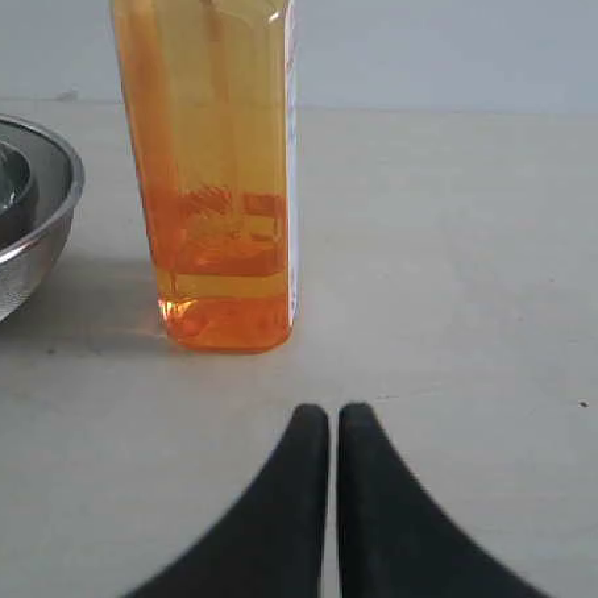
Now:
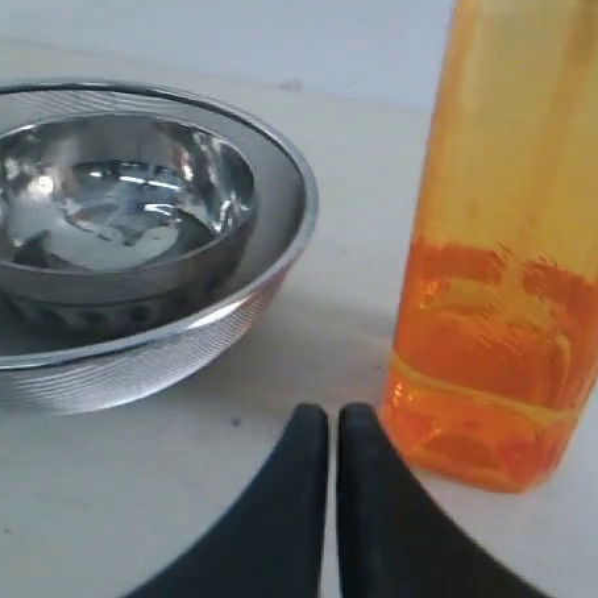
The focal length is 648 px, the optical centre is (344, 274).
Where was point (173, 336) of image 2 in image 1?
out of view
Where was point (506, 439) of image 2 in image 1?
[249, 310]
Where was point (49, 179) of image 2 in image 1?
out of view
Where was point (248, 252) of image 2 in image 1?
[34, 221]
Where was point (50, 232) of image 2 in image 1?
out of view
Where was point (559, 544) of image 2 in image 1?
[297, 372]
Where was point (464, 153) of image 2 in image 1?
[155, 108]
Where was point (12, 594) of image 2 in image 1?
out of view
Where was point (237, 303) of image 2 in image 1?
[25, 249]
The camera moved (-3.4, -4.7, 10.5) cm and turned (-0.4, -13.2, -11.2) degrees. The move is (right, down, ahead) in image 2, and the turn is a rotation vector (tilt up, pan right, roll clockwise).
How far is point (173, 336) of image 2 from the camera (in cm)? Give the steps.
Same point in image 1: out of view, so can't triangulate
Depth ~ 22.1 cm
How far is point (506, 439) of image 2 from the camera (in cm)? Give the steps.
Same point in image 1: (249, 310)
Lens distortion: small
Corrected for the turn = (249, 310) rotated by (0.4, 13.2, 11.2) degrees = (393, 301)
Disparity in y = 301 - 439 = -138 px
Pixels from centre = 301 - 274 = 27 px
Depth = (focal length * move down - pixels from centre * move ahead) / disparity = (648 * (-4.7) - 27 * 10.5) / (-138) = (-3045.6 - 283.5) / (-138) = -3329.1 / (-138) = 24.1 cm
